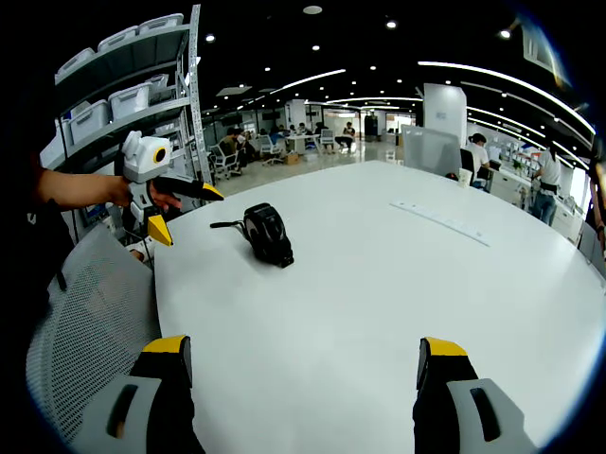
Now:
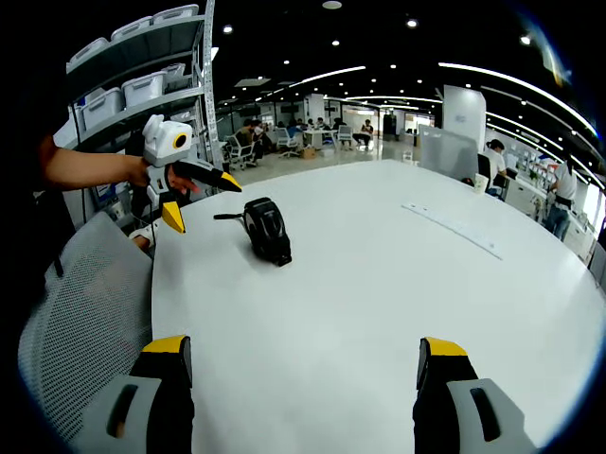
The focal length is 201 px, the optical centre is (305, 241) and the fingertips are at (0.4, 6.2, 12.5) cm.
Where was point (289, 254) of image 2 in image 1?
[291, 256]
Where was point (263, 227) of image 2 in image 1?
[265, 231]
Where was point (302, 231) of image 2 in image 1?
[300, 233]
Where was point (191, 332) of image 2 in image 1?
[192, 334]
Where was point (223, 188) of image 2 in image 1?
[209, 199]
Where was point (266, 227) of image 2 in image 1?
[268, 231]
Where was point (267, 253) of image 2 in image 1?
[269, 256]
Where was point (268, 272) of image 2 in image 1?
[270, 274]
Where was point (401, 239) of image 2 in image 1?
[393, 235]
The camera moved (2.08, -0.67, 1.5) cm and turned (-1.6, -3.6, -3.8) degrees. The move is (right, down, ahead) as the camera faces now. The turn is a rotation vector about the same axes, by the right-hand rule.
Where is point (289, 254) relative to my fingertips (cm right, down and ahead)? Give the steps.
Same point in image 1: (291, 256)
Lens distortion: small
With the camera's turn undone = (291, 256) rotated by (1.6, 3.6, 3.8) degrees = (303, 250)
Parallax in x = 303 - 289 = 14 px
Pixels from centre = 303 - 305 = -2 px
Depth = (focal length * move right - pixels from centre * move ahead) / parallax = (201 * 2.08 - (-2) * 1.5) / 14 = (418.08 - (-3)) / 14 = 421.08 / 14 = 30.1 cm
Right of the camera = (x - centre x) * depth / focal length = (289 - 305) * 30.1 / 201 = -2.4 cm
Down from the camera = (y - centre y) * depth / focal length = (254 - 241) * 30.1 / 201 = 1.9 cm
Offset = (right, down, depth) - fingertips = (-2.4, 1.9, 30.1) - (0.4, 6.2, 12.5) = (-2.8, -4.3, 17.6) cm
Is that point where the fingertips would close? no
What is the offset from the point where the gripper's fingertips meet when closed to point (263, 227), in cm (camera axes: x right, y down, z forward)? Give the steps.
Same point in image 1: (265, 231)
Lens distortion: small
With the camera's turn undone = (265, 231) rotated by (1.6, 3.6, 3.8) degrees = (279, 223)
Parallax in x = 279 - 263 = 16 px
Pixels from centre = 279 - 305 = -26 px
Depth = (focal length * move right - pixels from centre * move ahead) / parallax = (201 * 2.08 - (-26) * 1.5) / 16 = (418.08 - (-39)) / 16 = 457.08 / 16 = 28.6 cm
Right of the camera = (x - centre x) * depth / focal length = (263 - 305) * 28.6 / 201 = -6.0 cm
Down from the camera = (y - centre y) * depth / focal length = (227 - 241) * 28.6 / 201 = -2.0 cm
Offset = (right, down, depth) - fingertips = (-6.0, -2.0, 28.6) - (0.4, 6.2, 12.5) = (-6.4, -8.2, 16.1) cm
Is that point where the fingertips would close? no
